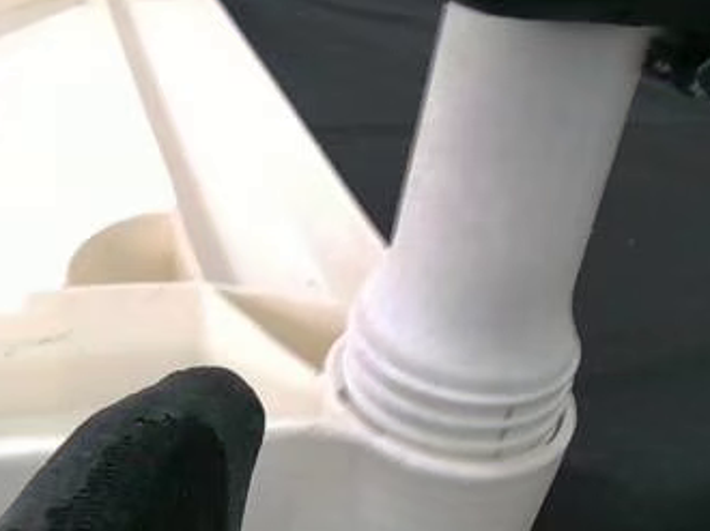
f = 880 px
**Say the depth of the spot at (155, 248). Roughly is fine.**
194 millimetres

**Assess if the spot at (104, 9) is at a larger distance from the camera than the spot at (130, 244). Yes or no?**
yes

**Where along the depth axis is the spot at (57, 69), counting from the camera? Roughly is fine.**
319 millimetres

